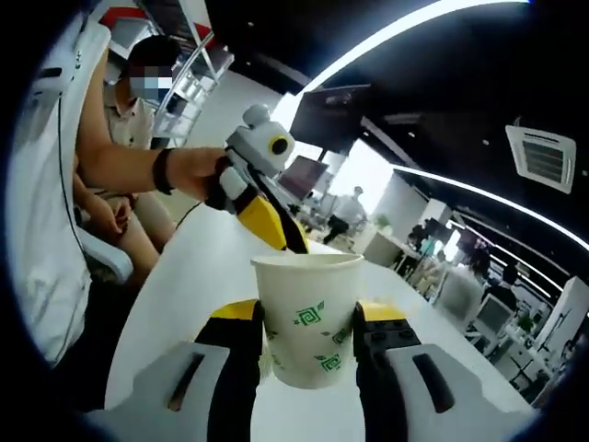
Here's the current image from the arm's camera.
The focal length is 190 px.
Operator: From where the camera is, is point (440, 113) the more distant one compared to point (195, 170)? (Y/N)
Robot: Y
Operator: Need the farther of point (333, 55) and point (164, 136) from the camera. Answer in a sentence.
Robot: I think point (333, 55).
Operator: Which of point (433, 147) or point (363, 319) is the shorter distance from the camera? Answer in a sentence.
Robot: Point (363, 319) is closer to the camera.
Operator: What distance is point (219, 73) from the camera at? Tell me briefly.
Robot: Looks like 8.3 ft.
Operator: distance between point (363, 319) and point (164, 136)? Tell me briefly.
Robot: Just about 9.8 ft.
Operator: How much distance lies between point (433, 147) and point (333, 55), point to point? Tell me briefly.
Robot: Around 9.0 ft, point to point.
